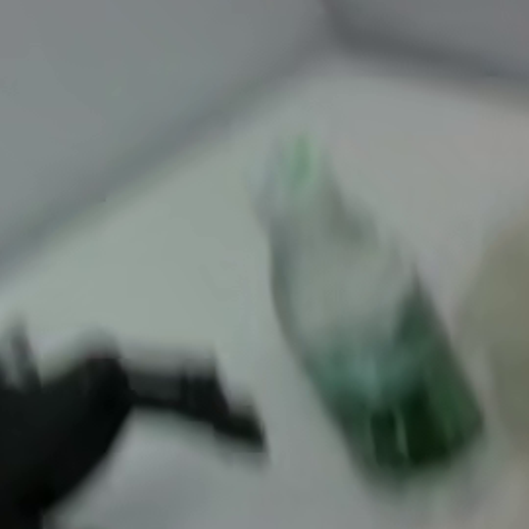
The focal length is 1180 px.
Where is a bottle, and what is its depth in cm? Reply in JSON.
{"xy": [361, 324], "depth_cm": 44.0}
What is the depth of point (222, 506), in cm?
56.8
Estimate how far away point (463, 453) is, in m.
0.482
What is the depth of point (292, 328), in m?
0.456
